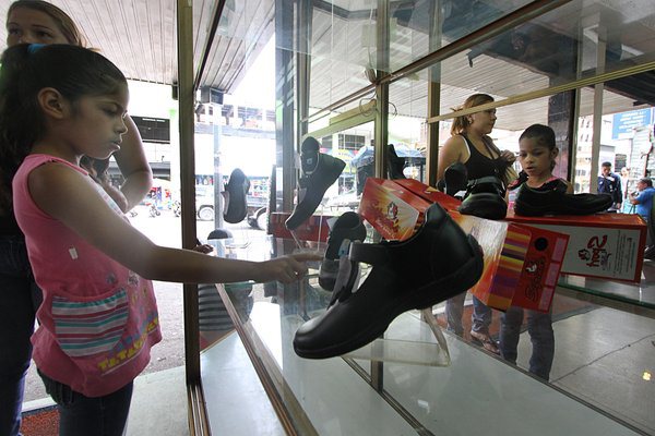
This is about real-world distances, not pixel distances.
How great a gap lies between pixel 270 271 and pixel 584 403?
48cm

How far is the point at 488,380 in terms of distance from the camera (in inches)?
21.4

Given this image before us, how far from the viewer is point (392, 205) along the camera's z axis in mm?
431

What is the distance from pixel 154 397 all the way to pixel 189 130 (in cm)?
100

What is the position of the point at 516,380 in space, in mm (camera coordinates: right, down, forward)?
(299, 257, 544)

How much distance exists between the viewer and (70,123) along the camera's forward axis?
1.69ft

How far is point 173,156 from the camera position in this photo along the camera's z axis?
5.00 feet

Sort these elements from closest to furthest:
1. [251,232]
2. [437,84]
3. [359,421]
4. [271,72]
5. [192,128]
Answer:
[359,421] < [437,84] < [192,128] < [271,72] < [251,232]

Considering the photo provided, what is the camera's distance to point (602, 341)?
1.28m

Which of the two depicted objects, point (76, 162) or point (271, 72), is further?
point (271, 72)

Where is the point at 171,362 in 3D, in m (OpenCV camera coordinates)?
(-0.72, 0.67, 1.59)

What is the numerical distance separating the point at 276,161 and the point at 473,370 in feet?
3.67

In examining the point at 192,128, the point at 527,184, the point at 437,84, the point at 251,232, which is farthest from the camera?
the point at 251,232

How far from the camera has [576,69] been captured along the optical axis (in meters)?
0.39

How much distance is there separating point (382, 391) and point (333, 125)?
59cm

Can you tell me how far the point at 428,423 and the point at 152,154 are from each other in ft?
14.5

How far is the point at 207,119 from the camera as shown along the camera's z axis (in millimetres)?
1894

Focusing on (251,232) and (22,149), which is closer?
(22,149)

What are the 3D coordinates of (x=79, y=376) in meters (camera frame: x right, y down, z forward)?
(-0.39, 0.25, 0.54)

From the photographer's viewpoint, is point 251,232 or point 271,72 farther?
point 251,232

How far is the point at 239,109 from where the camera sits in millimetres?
1899

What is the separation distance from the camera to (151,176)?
896 mm

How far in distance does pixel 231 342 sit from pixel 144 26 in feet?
7.97
